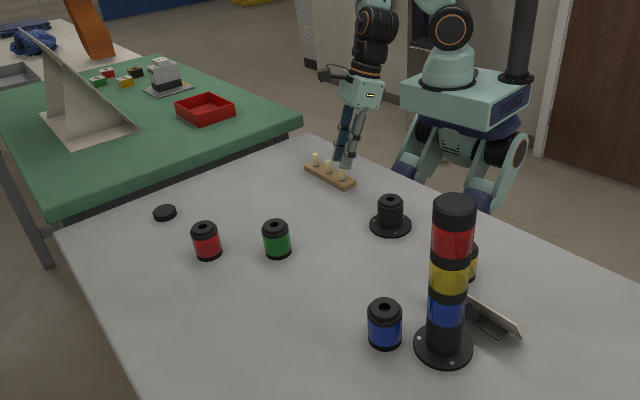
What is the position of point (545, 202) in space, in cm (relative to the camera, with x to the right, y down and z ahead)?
(113.1, 1.3, 234.1)

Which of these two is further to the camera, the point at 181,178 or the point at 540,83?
the point at 540,83

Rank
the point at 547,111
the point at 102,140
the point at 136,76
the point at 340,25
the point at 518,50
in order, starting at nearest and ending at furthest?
the point at 518,50, the point at 102,140, the point at 136,76, the point at 547,111, the point at 340,25

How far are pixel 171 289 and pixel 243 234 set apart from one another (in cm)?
18.5

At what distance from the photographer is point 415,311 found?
0.734 meters

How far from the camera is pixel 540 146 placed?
2.695m

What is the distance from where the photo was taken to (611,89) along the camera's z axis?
229.0cm

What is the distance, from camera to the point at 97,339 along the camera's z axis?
71.30 inches

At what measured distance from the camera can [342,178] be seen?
1060 mm

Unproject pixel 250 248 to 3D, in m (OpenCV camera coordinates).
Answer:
(-0.135, 0.094, 0.906)

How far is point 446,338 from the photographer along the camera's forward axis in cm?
62.5

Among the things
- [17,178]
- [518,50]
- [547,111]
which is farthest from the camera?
[17,178]

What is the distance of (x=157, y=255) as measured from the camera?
911 millimetres

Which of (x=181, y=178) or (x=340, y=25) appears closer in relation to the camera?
(x=181, y=178)

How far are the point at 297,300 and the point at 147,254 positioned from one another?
0.338 m

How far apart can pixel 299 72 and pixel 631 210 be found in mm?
3113

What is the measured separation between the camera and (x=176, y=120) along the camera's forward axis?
1374 mm

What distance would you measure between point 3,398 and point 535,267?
177.3 cm

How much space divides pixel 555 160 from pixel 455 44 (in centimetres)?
185.9

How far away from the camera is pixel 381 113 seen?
11.426 ft

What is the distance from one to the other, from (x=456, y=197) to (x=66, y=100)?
1.130 m

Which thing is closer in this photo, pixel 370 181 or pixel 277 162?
pixel 370 181

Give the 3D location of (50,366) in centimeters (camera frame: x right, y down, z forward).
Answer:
(-99.2, 61.3, 171.8)
